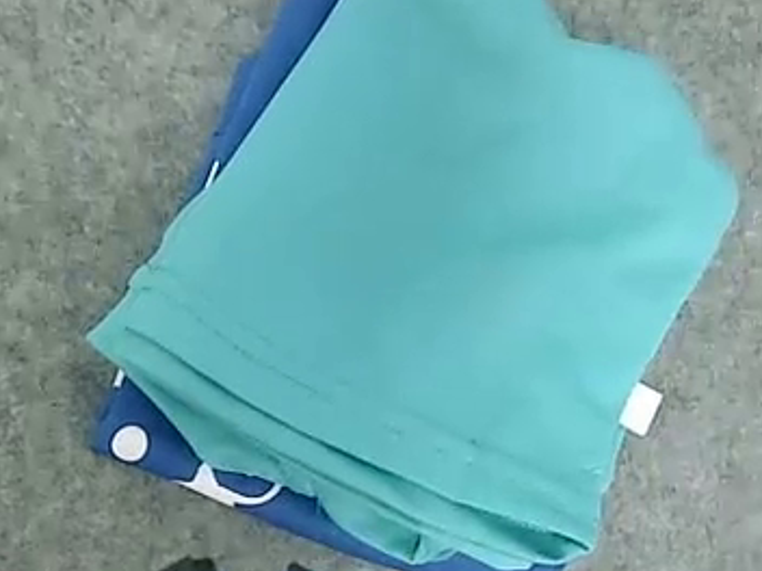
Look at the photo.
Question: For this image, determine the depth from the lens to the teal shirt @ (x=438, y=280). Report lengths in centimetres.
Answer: 27.5 cm

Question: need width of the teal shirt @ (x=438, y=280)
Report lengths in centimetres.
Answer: 14.0 cm

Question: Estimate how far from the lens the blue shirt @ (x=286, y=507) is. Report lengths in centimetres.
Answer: 28.7 cm

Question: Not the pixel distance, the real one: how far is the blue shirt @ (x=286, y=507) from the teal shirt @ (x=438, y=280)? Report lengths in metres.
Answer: 0.078 m

